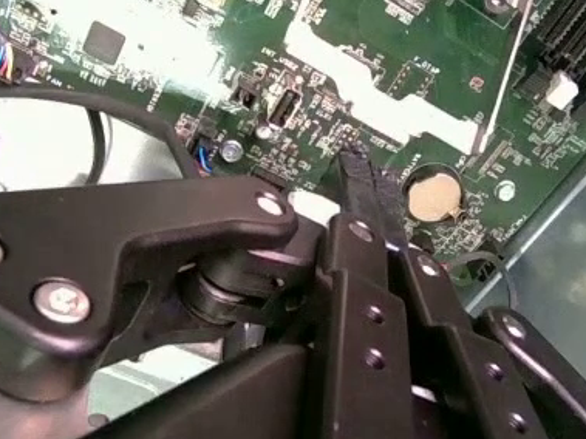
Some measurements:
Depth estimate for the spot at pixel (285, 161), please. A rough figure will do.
218 millimeters
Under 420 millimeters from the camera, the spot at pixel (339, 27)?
yep
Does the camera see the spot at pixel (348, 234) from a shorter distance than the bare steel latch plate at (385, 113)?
yep
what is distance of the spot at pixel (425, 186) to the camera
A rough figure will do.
217 millimeters
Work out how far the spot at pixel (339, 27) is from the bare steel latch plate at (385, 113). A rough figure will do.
33 millimeters
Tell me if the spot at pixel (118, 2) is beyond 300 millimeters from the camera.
nope
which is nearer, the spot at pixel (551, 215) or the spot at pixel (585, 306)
the spot at pixel (585, 306)
